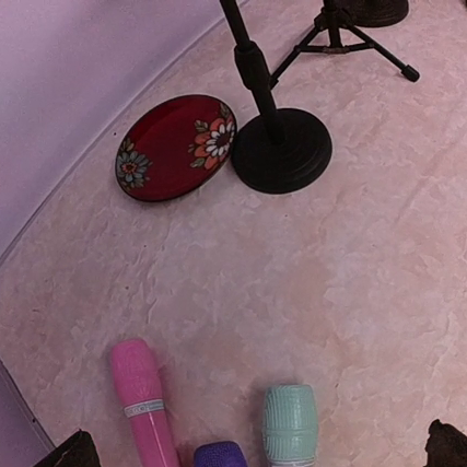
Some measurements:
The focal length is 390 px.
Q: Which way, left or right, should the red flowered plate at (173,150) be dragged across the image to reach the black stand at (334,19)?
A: right
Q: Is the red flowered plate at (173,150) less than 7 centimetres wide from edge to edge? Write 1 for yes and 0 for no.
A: 0
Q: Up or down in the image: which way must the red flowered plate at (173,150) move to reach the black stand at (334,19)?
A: up
